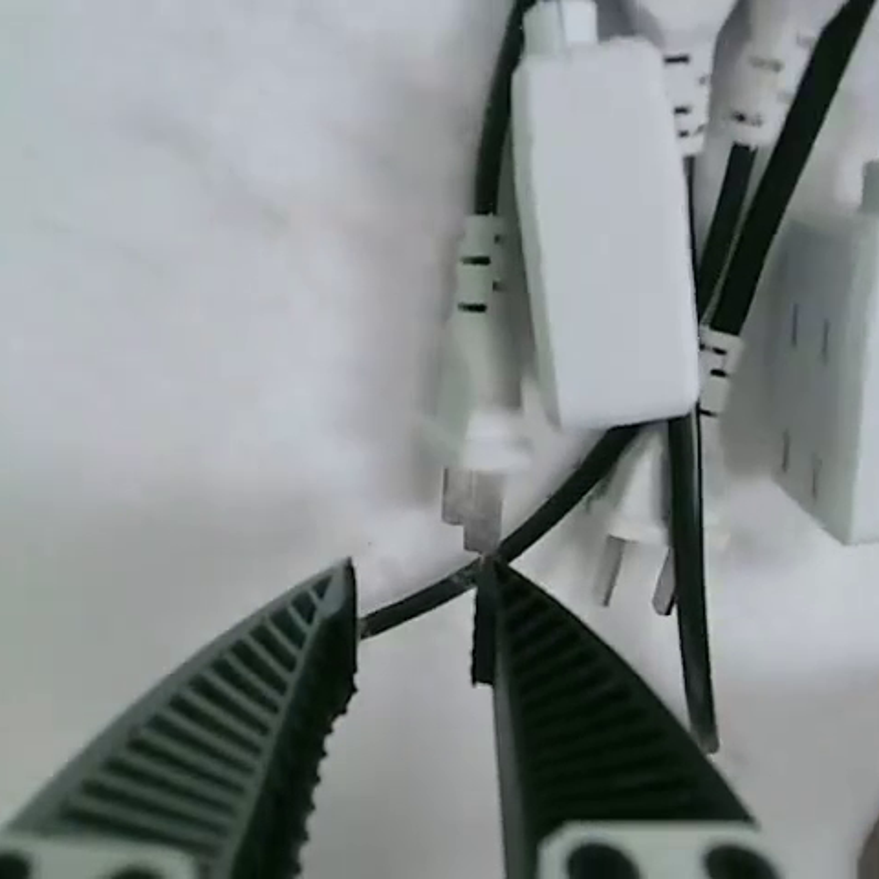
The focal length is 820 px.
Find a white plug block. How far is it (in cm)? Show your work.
Pixel: (597, 169)
Edges: (587, 42), (622, 424)
Span in pixels = sqrt((622 - 587)^2 + (424 - 42)^2) = 384 px
True span ≈ 4.9 cm
Distance from the camera = focal length * true span / span in pixels = 820 * 4.9 / 384 = 10.5 cm
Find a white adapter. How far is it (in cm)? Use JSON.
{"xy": [874, 339], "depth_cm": 11.0}
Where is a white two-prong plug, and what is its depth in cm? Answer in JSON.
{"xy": [630, 508], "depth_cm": 14.4}
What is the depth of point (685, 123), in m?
0.124
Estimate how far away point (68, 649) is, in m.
0.169
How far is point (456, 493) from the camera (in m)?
0.140
